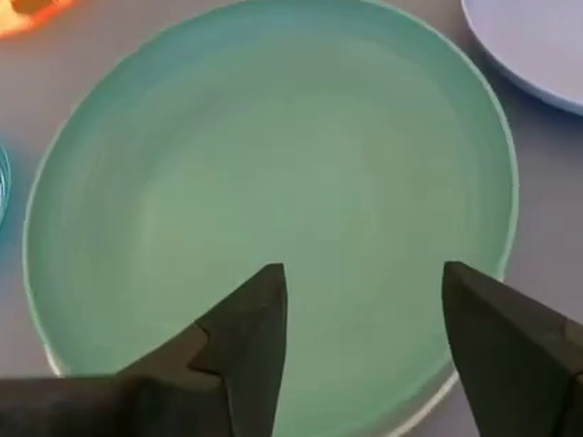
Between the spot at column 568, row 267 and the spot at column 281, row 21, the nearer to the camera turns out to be the spot at column 568, row 267.
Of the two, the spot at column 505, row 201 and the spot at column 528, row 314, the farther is the spot at column 505, row 201.
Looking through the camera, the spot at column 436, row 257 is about 22.4 centimetres away.
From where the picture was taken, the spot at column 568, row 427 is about 5.8 centimetres away.
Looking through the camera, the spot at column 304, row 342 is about 22.8 centimetres away.
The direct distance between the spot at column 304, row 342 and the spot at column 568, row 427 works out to 17.5 centimetres.
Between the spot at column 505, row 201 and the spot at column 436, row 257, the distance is 4.2 centimetres.
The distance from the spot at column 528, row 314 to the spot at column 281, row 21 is 26.3 centimetres.
